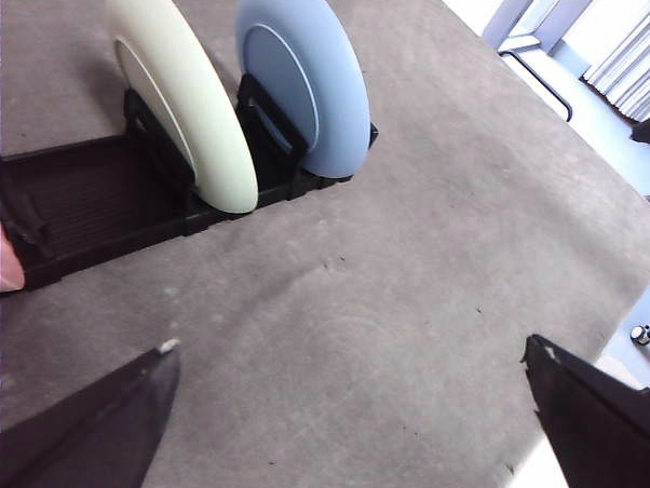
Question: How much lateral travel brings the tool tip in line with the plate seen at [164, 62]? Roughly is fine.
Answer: 12 cm left.

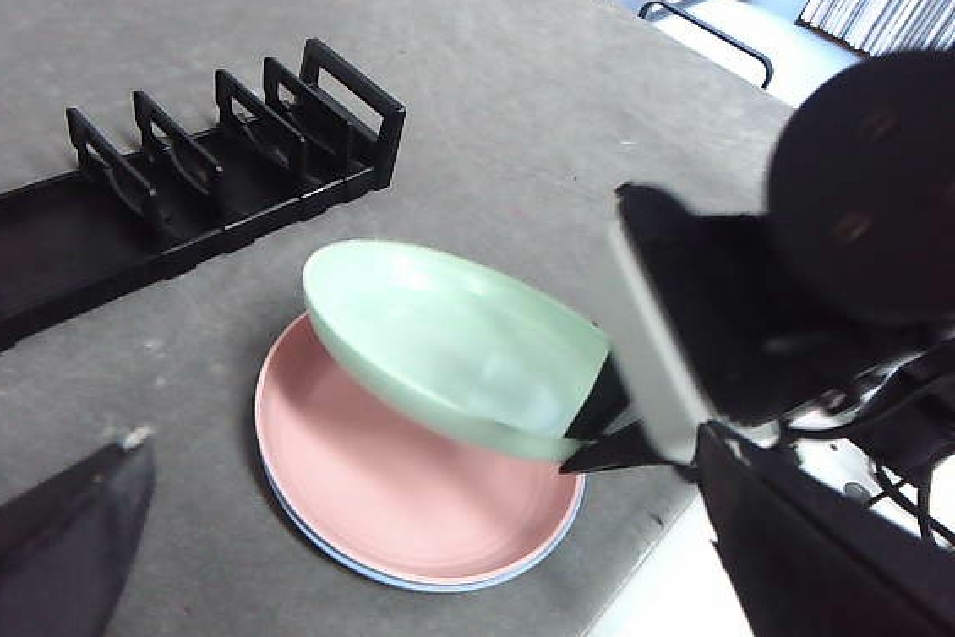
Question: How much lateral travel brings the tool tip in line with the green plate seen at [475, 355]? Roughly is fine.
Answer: 3 cm right.

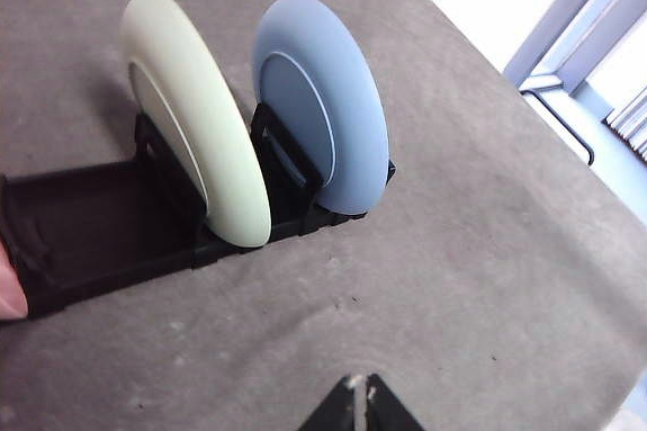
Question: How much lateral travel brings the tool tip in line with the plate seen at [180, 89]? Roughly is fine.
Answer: 11 cm left.

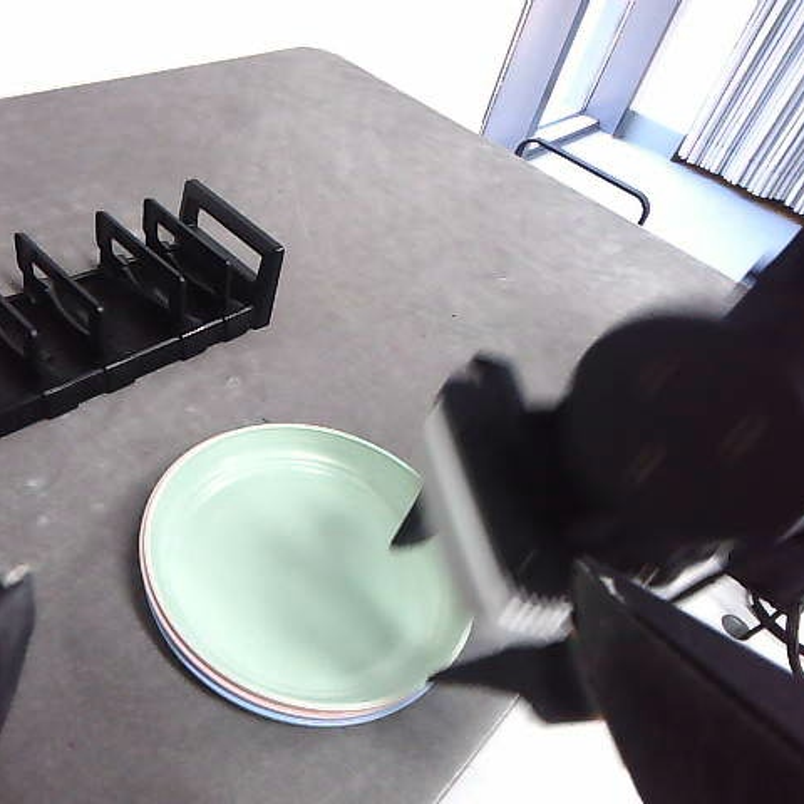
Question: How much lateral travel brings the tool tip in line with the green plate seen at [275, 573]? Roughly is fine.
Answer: 2 cm left.

